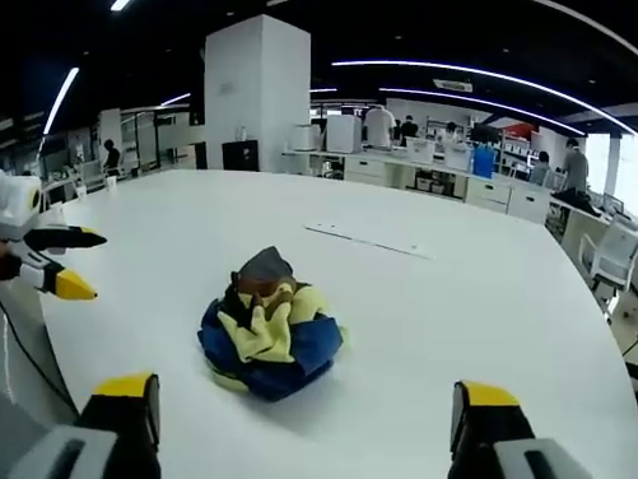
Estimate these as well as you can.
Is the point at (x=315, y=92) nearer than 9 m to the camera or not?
yes
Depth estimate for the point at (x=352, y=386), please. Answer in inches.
9.4 in
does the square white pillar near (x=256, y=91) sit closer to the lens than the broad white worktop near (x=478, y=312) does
no
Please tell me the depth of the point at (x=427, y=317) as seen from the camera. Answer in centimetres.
34.3 cm
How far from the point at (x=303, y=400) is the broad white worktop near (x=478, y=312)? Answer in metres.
0.292 m
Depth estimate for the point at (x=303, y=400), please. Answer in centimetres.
22.2 cm
